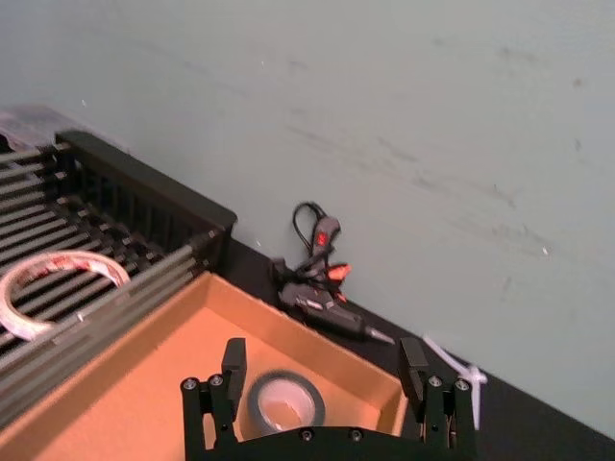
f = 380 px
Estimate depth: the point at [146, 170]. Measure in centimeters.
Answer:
37.2 cm
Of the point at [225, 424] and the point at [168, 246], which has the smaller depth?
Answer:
the point at [225, 424]
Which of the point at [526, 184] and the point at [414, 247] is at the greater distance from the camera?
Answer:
the point at [414, 247]
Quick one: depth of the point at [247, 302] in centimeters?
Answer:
33.9 cm
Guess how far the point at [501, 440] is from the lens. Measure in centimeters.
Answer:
33.6 cm
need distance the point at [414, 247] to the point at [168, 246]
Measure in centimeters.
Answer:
24.4 cm
